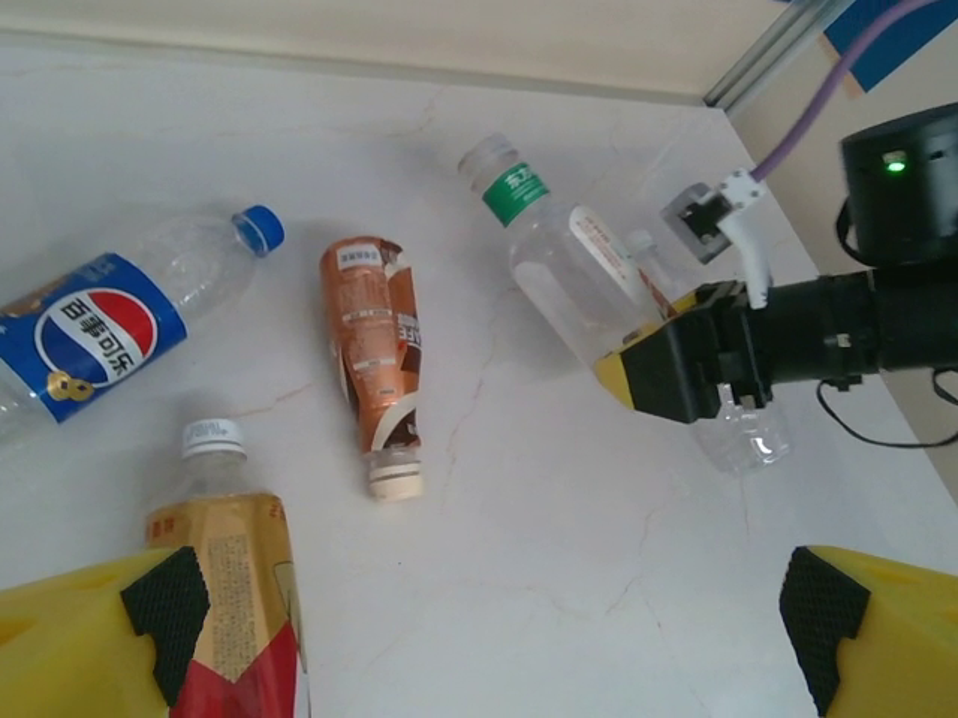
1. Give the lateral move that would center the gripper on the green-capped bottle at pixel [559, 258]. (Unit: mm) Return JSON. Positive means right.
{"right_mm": 47}
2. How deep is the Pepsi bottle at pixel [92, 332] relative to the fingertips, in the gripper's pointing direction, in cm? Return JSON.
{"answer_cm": 19.6}
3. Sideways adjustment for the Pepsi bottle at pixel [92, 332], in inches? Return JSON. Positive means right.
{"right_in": -7.7}
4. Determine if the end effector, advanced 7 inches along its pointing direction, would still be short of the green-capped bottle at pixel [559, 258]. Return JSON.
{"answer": true}
